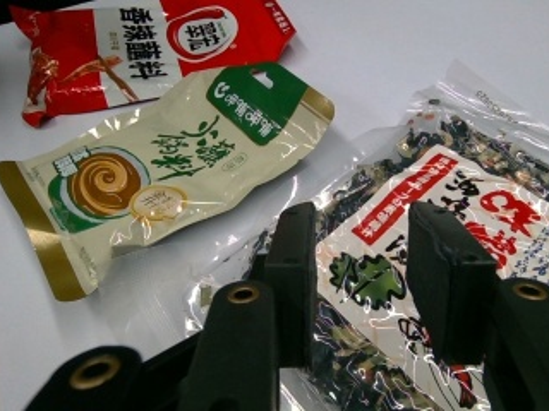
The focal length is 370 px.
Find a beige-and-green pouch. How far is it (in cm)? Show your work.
Pixel: (156, 172)
Opposite edges: (30, 234), (320, 94)
Span in pixels = sqrt((320 - 30)^2 + (234 - 94)^2) = 322 px
Physical span ≈ 17.7 cm
Depth = focal length * physical span / span in pixels = 370 * 17.7 / 322 = 20.3 cm
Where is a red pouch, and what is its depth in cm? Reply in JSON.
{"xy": [141, 41], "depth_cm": 31.8}
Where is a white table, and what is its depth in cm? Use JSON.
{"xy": [448, 52], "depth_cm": 31.0}
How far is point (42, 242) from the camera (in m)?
0.195
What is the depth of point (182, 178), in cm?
22.0
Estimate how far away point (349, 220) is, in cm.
19.3
